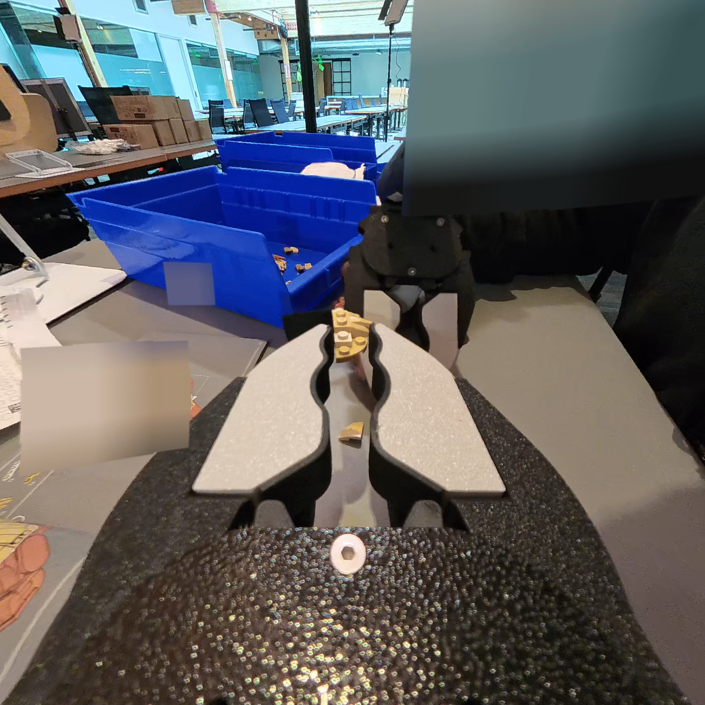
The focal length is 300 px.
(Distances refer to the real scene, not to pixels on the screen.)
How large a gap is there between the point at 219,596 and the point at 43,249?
227.7cm

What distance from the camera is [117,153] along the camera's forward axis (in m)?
1.850

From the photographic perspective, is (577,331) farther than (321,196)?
No

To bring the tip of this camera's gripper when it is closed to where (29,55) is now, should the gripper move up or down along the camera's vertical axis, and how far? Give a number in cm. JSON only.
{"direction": "up", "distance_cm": 467.4}

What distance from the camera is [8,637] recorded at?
0.341 ft

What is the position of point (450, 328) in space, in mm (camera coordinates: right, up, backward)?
(71, 17, -213)

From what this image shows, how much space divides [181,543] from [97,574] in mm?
13

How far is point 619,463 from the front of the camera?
19.5 cm

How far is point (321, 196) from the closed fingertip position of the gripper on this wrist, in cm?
33.8

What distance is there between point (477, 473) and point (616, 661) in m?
0.031

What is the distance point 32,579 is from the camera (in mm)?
117

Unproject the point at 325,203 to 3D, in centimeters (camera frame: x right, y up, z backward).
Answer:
(-3.7, 20.6, -40.9)

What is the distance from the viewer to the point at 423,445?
7.2 centimetres

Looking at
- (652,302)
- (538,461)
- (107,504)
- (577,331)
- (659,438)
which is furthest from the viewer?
(577,331)

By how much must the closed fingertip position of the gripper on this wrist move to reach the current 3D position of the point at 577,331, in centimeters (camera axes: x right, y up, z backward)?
(23.2, 1.1, -16.2)

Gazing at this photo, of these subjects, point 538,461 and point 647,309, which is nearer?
point 538,461

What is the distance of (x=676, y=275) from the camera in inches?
9.35

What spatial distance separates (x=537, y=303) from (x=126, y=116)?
291.0cm

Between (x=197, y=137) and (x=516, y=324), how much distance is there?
303.5 centimetres

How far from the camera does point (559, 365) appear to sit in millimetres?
265

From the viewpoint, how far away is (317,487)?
0.075m

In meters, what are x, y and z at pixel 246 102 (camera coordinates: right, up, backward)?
(-1.495, 3.534, -4.189)

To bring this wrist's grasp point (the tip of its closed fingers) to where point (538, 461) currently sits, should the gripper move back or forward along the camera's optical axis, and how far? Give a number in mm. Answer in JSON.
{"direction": "back", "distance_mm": 74}

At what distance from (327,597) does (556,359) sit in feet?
0.978

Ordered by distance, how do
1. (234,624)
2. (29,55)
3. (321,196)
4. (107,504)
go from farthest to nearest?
(29,55) → (321,196) → (107,504) → (234,624)

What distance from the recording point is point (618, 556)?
0.155 m

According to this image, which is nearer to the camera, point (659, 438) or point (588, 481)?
point (588, 481)
